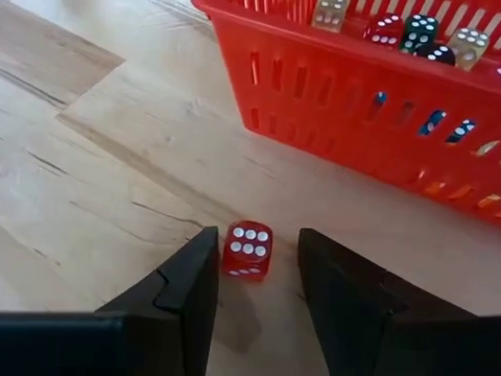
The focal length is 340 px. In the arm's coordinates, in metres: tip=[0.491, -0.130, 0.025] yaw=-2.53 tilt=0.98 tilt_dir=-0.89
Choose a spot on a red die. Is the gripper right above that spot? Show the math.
Red die: pixel (248, 251)
Spot straight below the gripper: (261, 249)
Gap right in the image ≈ -0.003 m
Gap up in the image ≈ -0.005 m
Image right, in the arm's axes = (cos(yaw), sin(yaw)) = (cos(-2.53), sin(-2.53)) = (-0.819, -0.574)
Image up, in the arm's axes = (-sin(yaw), cos(yaw)) = (0.574, -0.819)
Move = gap right × image right + gap up × image up = -0.003 × (-0.819, -0.574) + (-0.005) × (0.574, -0.819) = (0.000, 0.006) m
New position = tip + move = (0.491, -0.130) + (0.000, 0.006) = (0.491, -0.124) m
Distance to move = √(0.000² + 0.006²) = 0.006 m
Lined up (within 0.02 m)? 0.006 < 0.02, so yes
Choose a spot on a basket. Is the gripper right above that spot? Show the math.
Basket: pixel (332, 89)
Spot straight below the gripper: (261, 249)
Gap right in the image ≈ 0.022 m
Gap up in the image ≈ 0.028 m
Image right, in the arm's axes = (cos(yaw), sin(yaw)) = (cos(-2.53), sin(-2.53)) = (-0.819, -0.574)
Image up, in the arm's axes = (-sin(yaw), cos(yaw)) = (0.574, -0.819)
Move = gap right × image right + gap up × image up = 0.022 × (-0.819, -0.574) + 0.028 × (0.574, -0.819) = (-0.002, -0.036) m
New position = tip + move = (0.491, -0.130) + (-0.002, -0.036) = (0.489, -0.166) m
Distance to move = √((-0.002)² + (-0.036)²) = 0.036 m
Lined up (within 0.02 m)? 0.036 ≥ 0.02, so no
